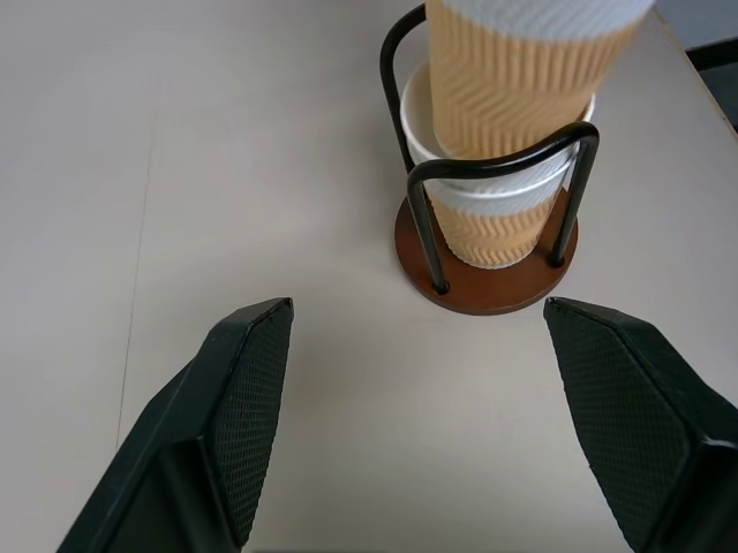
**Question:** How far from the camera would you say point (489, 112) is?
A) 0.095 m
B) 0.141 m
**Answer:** B

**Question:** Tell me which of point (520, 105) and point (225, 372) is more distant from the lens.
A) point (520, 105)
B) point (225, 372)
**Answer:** A

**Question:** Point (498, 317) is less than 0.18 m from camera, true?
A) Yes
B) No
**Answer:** B

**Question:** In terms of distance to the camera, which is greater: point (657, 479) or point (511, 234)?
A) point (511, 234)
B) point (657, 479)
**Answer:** A

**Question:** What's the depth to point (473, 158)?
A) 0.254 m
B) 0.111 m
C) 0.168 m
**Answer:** C

